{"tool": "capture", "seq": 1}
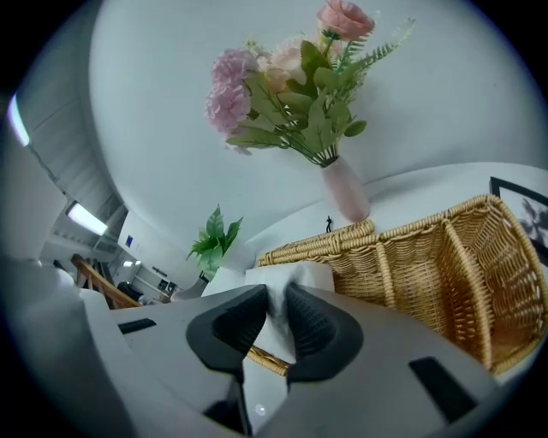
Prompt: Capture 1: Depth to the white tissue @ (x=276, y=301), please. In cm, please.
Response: 10.1 centimeters

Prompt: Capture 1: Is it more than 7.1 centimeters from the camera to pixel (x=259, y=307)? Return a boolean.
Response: true

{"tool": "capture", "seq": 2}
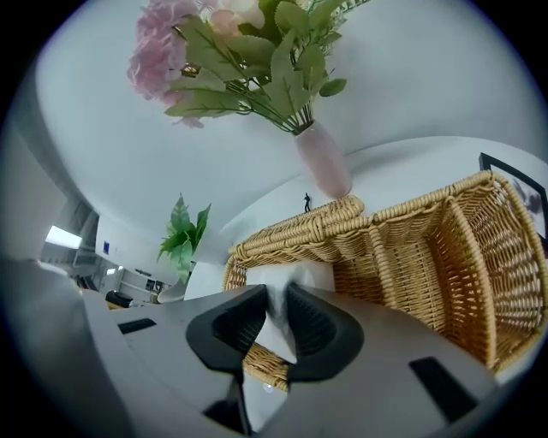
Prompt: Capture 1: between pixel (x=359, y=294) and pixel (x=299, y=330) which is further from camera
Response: pixel (x=359, y=294)

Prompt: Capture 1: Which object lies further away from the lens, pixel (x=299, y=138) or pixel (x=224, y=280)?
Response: pixel (x=224, y=280)

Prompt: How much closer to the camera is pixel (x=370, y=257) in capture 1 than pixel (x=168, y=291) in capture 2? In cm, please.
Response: 67.7 centimeters

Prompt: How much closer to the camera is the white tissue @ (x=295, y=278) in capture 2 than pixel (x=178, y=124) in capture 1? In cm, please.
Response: 17.1 centimeters

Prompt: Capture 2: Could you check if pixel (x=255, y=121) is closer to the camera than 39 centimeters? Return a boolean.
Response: true

